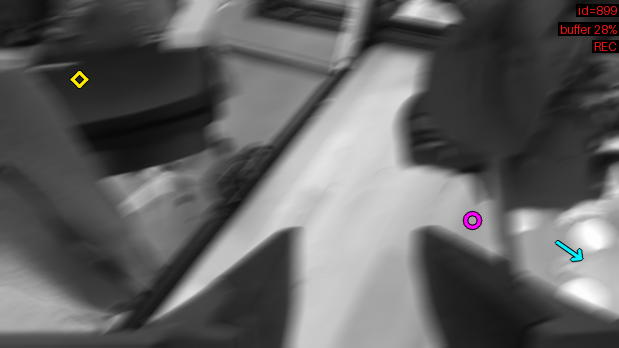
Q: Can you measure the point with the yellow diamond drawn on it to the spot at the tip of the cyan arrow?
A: 1.243 m
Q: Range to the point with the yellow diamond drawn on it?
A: 1.130 m
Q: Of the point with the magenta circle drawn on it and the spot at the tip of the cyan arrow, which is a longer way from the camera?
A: the point with the magenta circle drawn on it
